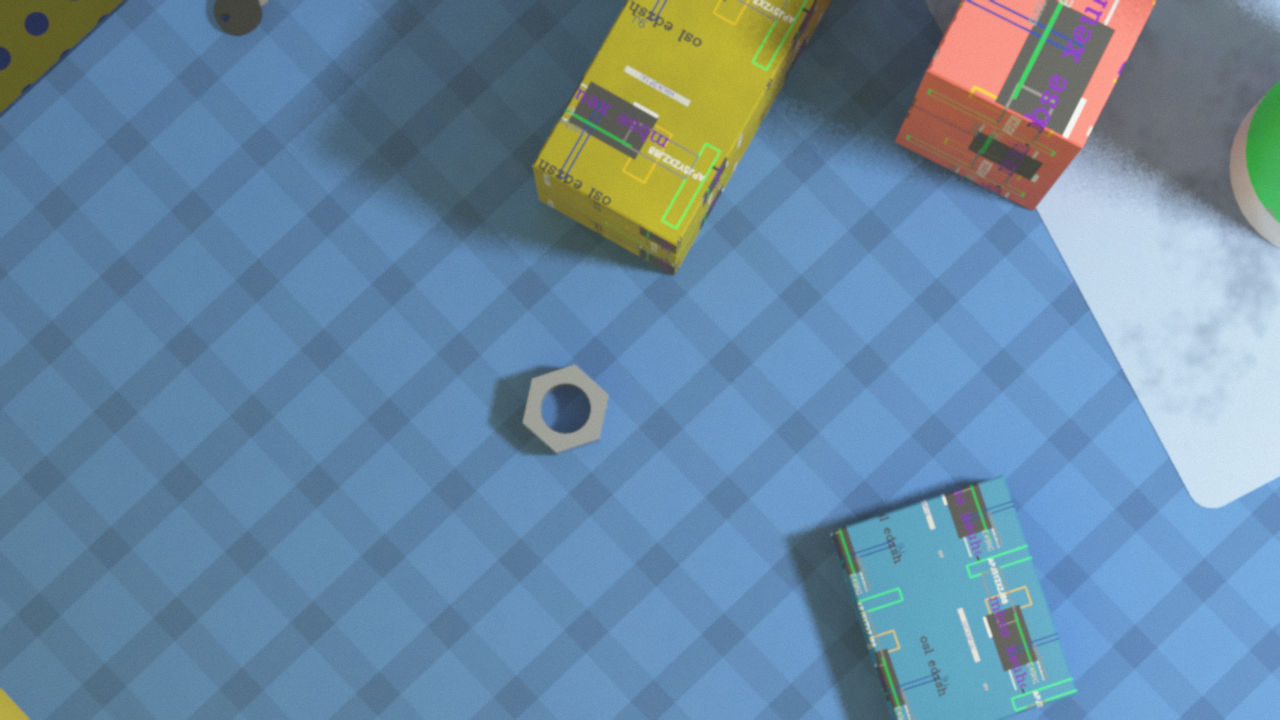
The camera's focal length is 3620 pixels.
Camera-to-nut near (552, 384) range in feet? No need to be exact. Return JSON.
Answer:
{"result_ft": 5}
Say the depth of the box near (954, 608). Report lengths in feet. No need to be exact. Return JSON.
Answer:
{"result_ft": 5}
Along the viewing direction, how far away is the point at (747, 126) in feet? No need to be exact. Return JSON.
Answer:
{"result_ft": 5}
